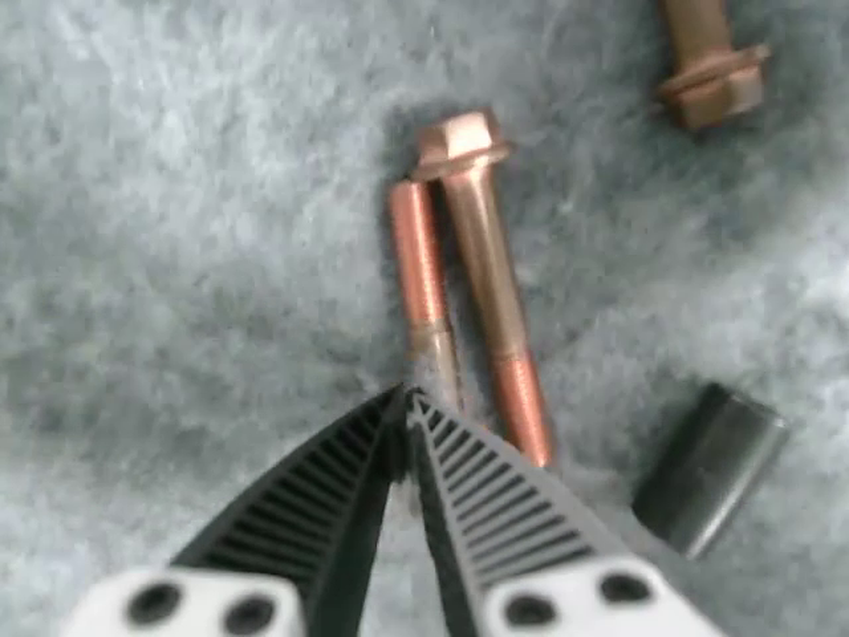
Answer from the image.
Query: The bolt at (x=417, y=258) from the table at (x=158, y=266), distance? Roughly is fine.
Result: 2 inches.
